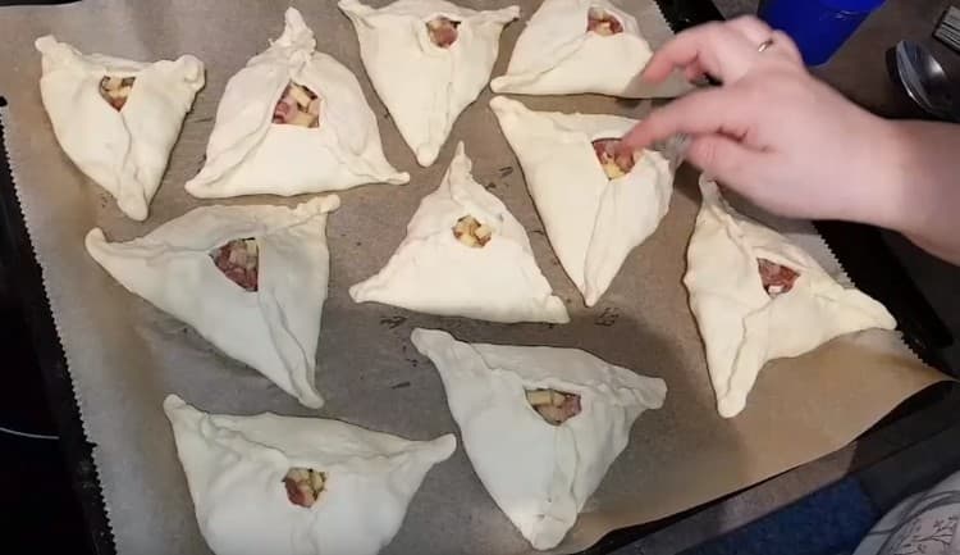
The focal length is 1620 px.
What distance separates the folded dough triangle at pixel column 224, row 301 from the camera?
92.4 centimeters
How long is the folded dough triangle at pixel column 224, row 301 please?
14.0 centimeters
